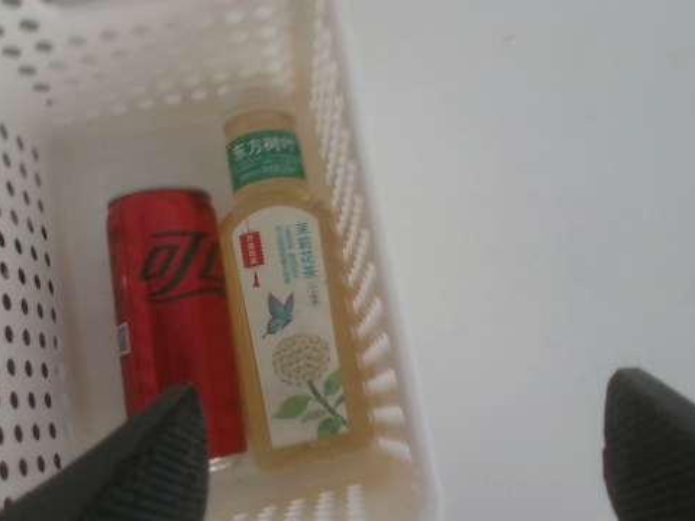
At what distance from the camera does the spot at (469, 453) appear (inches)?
14.5
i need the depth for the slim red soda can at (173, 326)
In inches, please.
12.3
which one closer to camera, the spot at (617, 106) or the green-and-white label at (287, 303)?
green-and-white label at (287, 303)
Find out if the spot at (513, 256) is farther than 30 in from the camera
No
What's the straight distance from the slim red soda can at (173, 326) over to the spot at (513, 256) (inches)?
8.0
